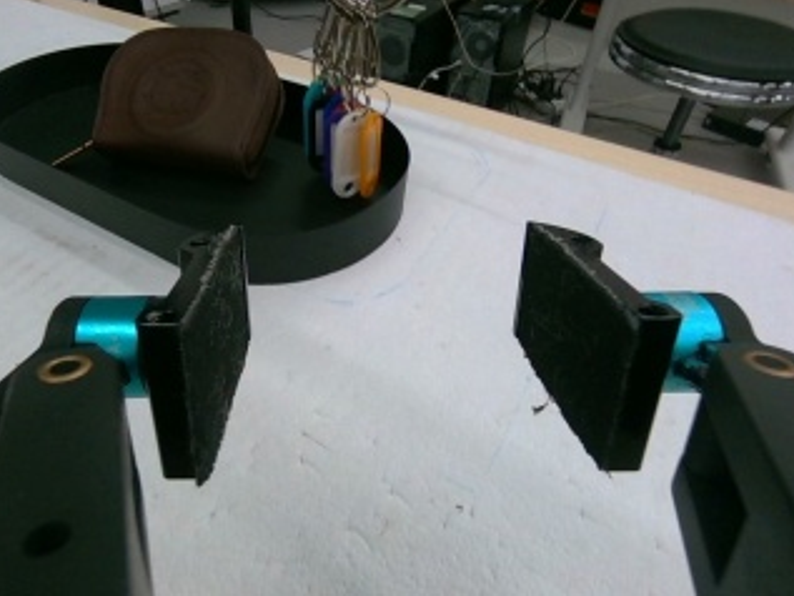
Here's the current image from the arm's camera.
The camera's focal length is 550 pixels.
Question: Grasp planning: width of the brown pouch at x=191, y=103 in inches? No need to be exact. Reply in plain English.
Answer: Somewhere near 4 inches.

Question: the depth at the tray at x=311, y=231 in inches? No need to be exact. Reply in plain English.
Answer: It's 10 inches away.

